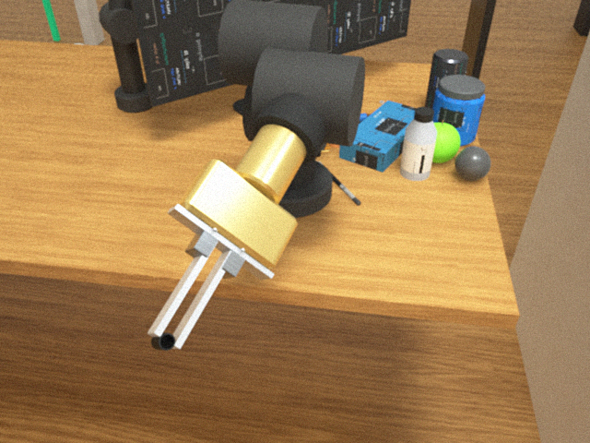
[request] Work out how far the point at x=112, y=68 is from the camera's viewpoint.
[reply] Roughly 125.1 cm.
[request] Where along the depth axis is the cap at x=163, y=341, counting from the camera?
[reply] Roughly 47.8 cm.
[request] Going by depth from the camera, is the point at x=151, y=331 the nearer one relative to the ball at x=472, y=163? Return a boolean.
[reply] True
